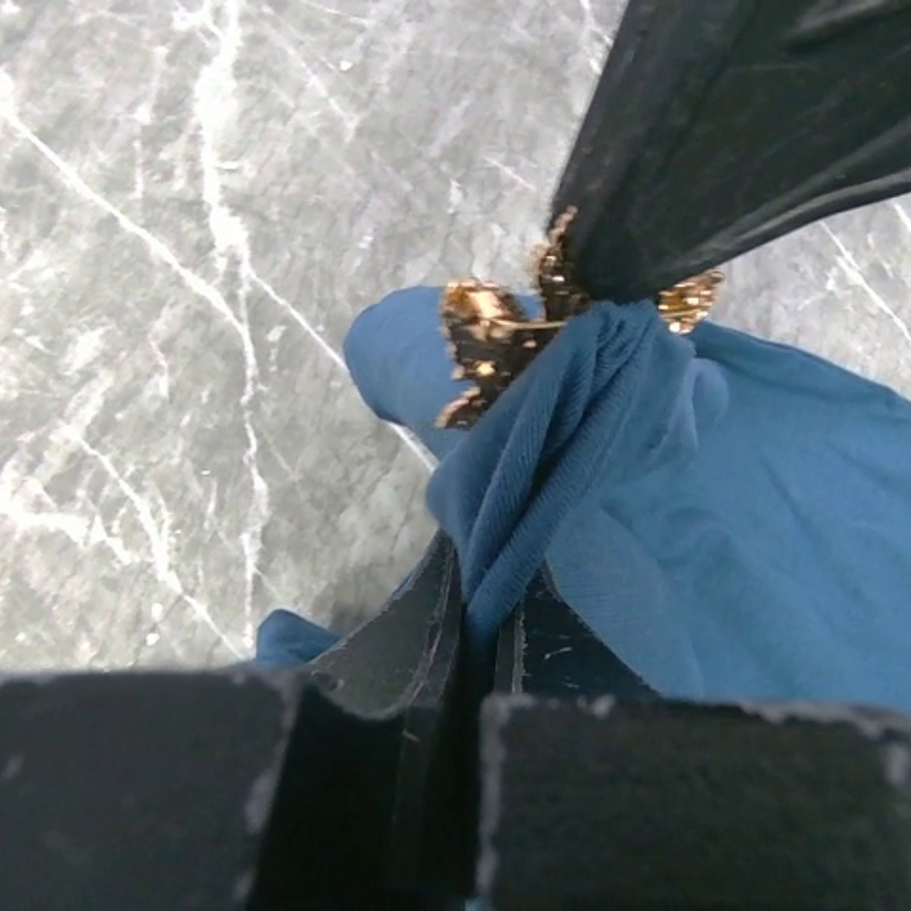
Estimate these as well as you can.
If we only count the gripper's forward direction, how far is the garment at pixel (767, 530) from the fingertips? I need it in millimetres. 104 millimetres
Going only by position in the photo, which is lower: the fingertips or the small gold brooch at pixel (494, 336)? the fingertips
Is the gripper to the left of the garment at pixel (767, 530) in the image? yes
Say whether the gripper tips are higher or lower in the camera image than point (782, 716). higher
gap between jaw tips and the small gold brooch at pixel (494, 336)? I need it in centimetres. 6.7 centimetres
